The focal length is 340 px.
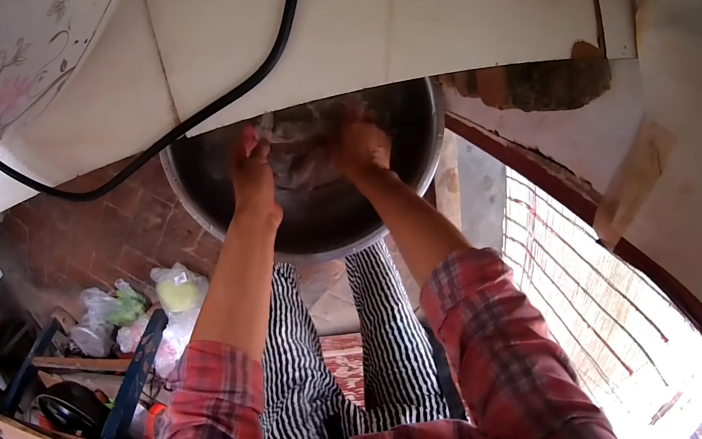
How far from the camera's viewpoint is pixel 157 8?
134 millimetres

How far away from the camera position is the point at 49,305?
1.082 metres

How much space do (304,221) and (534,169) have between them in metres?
0.352

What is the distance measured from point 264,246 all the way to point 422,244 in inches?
6.46

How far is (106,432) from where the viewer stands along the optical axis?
0.586 metres

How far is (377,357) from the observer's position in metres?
0.592

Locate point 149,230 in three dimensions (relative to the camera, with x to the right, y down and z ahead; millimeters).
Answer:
(-662, 42, 966)

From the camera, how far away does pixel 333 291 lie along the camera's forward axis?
1.203 meters

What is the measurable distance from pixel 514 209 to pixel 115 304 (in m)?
1.467

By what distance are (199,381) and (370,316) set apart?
0.452 meters

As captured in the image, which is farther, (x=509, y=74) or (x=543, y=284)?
(x=543, y=284)

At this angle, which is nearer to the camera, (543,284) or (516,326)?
(516,326)

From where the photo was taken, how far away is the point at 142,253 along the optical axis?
999mm

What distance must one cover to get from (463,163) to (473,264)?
789mm

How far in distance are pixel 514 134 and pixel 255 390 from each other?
0.478m

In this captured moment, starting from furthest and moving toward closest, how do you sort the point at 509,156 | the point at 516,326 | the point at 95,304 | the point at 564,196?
the point at 95,304 → the point at 509,156 → the point at 564,196 → the point at 516,326

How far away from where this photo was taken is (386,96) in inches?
17.67

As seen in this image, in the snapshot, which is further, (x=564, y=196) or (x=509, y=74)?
(x=564, y=196)

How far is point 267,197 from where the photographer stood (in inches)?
14.11

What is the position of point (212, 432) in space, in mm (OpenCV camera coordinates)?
(-111, 183, 225)

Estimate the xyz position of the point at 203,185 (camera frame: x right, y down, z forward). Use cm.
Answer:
(-21.7, -4.9, 45.8)

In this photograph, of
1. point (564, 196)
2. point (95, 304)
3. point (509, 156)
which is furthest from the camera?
point (95, 304)

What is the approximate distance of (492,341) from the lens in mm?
230
